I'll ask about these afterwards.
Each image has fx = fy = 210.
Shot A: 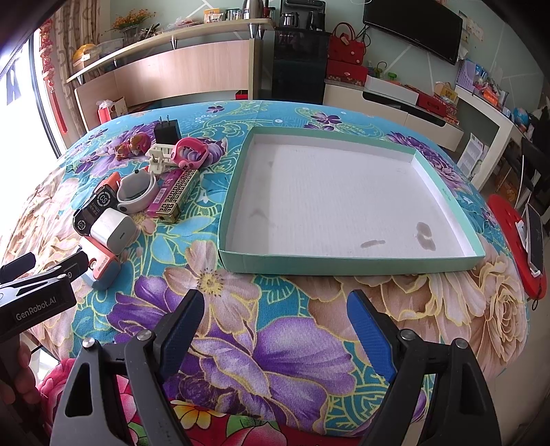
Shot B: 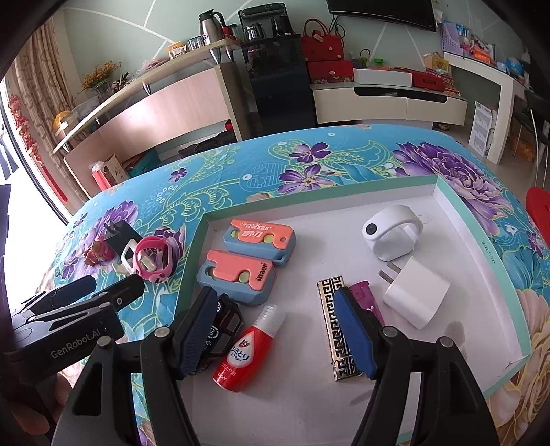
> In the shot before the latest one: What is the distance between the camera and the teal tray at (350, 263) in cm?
15.7 centimeters
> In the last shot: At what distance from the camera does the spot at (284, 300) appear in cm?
17.4 centimeters
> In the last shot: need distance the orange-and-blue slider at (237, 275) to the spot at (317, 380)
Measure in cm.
10.9 centimeters
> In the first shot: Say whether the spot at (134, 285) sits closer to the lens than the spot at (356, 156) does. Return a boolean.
True
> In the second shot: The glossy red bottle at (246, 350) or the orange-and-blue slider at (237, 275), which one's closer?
The glossy red bottle
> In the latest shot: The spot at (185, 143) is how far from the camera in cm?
151.4 centimeters
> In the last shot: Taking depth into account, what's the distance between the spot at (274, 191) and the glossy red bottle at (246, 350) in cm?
20.2 centimeters
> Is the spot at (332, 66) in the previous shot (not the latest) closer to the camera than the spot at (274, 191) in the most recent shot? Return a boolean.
False
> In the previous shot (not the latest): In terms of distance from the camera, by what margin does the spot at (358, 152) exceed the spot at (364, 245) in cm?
11.6 centimeters
